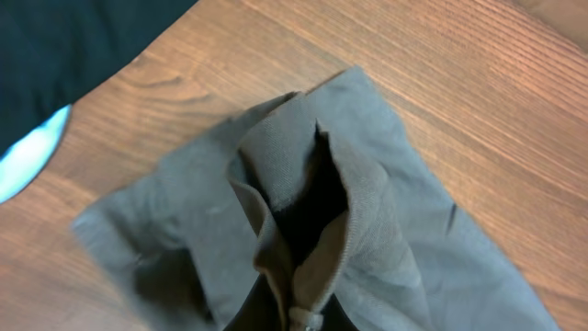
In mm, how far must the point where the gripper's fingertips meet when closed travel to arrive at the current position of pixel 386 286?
225

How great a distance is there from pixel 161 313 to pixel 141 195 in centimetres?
10.1

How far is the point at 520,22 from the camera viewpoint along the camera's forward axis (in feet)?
1.08

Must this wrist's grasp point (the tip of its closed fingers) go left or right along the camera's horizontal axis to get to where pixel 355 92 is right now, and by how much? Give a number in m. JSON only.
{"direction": "right", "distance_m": 0.059}

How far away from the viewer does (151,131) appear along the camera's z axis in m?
0.26

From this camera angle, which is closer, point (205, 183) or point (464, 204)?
point (205, 183)

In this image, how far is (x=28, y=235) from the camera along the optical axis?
0.778 ft

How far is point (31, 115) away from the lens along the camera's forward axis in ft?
0.73

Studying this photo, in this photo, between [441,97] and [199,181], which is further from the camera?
[441,97]

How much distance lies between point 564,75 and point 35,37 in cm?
52.0

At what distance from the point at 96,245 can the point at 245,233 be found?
122 millimetres

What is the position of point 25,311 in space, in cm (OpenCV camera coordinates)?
(-21.5, 11.5, 23.6)

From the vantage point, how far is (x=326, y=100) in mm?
284

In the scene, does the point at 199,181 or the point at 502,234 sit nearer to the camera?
the point at 199,181

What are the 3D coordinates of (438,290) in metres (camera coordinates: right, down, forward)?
(0.146, 0.126, 0.301)

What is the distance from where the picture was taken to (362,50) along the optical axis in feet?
0.97

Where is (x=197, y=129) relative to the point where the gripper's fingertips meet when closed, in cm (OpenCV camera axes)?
(-8.6, -6.7, 16.9)

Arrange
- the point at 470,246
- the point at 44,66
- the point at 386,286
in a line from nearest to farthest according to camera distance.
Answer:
1. the point at 44,66
2. the point at 386,286
3. the point at 470,246

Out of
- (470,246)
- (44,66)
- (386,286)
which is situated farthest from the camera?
(470,246)

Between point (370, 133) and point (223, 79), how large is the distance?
0.484 feet

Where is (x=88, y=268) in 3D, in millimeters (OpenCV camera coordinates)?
(-171, 84, 244)

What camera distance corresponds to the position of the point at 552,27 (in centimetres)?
32.4

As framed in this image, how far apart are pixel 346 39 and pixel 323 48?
26 millimetres

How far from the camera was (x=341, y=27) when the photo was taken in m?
0.29

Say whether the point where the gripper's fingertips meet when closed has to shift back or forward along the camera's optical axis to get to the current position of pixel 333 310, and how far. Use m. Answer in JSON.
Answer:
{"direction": "back", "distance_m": 0.033}

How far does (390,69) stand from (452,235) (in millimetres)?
181

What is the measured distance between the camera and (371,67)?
296 mm
